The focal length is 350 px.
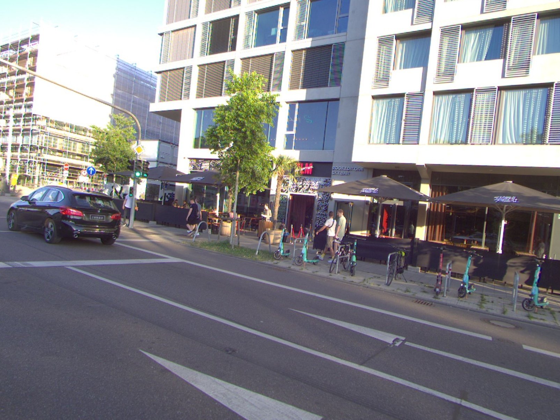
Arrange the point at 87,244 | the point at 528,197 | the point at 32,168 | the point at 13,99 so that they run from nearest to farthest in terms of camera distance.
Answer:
the point at 87,244, the point at 528,197, the point at 32,168, the point at 13,99

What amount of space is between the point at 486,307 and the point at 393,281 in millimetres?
2513

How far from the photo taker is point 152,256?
10.1 meters

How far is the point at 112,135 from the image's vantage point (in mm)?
25732

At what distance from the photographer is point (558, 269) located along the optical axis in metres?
10.0

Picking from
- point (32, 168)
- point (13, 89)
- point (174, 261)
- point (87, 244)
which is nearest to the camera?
point (174, 261)

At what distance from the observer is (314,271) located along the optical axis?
1076 centimetres

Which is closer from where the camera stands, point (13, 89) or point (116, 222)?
point (116, 222)

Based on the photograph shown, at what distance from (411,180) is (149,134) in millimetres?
54495

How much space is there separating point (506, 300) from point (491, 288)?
137 centimetres

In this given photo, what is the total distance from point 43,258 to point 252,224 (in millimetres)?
15821

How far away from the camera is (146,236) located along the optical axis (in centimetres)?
1519

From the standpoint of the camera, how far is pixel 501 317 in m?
7.61

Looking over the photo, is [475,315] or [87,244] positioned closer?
[475,315]

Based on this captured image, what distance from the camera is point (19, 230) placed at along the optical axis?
1078 centimetres

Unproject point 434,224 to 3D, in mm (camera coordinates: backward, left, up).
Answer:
(-59150, -26951, -2504)

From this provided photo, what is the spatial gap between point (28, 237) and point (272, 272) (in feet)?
24.1

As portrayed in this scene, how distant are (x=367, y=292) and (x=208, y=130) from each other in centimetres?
849

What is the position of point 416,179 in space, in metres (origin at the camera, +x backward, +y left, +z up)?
(-18.02, -7.22, 1.54)

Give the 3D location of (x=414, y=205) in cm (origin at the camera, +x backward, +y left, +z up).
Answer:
(-2251, -887, 26)

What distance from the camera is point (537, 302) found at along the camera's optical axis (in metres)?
8.14

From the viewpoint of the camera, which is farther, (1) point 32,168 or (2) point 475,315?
(1) point 32,168

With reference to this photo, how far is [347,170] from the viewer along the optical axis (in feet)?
65.3
